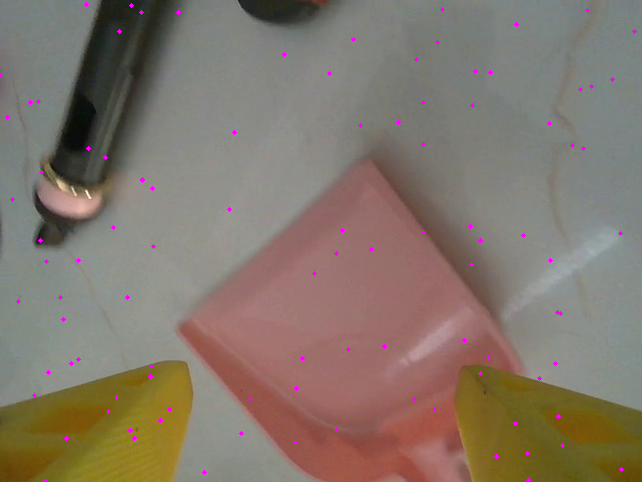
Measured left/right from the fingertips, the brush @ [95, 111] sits 4 inches left.
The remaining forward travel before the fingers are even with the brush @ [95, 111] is 4 inches.
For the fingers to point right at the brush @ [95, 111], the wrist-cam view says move up.
